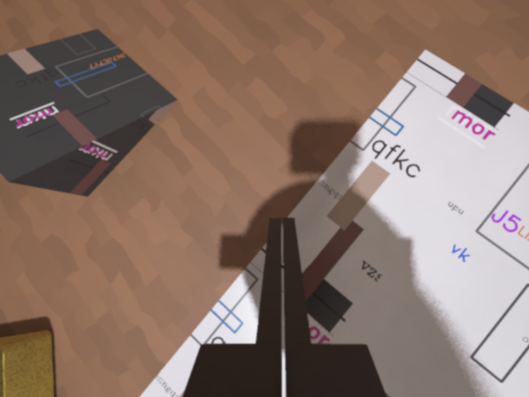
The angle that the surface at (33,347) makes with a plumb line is 0°.
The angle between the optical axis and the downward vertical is 13°.
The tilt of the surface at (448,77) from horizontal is 0°.
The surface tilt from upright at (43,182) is 0°.
